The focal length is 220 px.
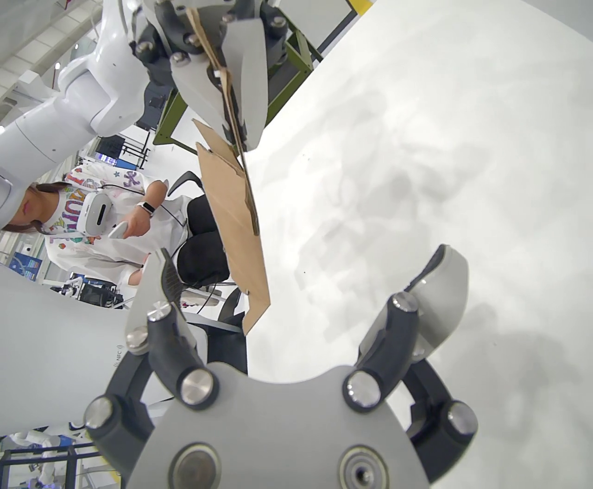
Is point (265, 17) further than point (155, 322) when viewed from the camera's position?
Yes

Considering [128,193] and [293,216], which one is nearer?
[293,216]

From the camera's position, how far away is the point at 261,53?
0.380 ft

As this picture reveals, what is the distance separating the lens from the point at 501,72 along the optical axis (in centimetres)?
21.4

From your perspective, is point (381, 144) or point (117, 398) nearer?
point (117, 398)

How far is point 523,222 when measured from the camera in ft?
0.59

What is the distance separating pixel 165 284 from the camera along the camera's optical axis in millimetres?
96

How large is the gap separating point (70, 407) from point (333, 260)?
490mm

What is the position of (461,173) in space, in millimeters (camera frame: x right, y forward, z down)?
(183, 227, -61)

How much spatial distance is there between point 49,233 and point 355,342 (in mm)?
998

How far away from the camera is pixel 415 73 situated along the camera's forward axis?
294 millimetres

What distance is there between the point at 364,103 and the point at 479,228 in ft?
0.85

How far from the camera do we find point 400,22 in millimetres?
329

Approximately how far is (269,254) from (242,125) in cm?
35.4

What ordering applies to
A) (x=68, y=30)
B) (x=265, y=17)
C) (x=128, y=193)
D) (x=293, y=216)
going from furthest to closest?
(x=68, y=30) > (x=128, y=193) > (x=293, y=216) > (x=265, y=17)

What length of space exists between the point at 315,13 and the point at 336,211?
1.44 meters

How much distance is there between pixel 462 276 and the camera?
0.256 ft

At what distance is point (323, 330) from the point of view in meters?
0.32

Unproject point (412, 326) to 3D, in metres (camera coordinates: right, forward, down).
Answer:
(0.039, 0.069, 0.031)

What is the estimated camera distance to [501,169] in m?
0.20

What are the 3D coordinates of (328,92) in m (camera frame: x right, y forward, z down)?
(0.073, 0.427, -0.272)

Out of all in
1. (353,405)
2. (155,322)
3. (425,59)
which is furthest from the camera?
(425,59)

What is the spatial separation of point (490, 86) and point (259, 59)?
26.5 cm
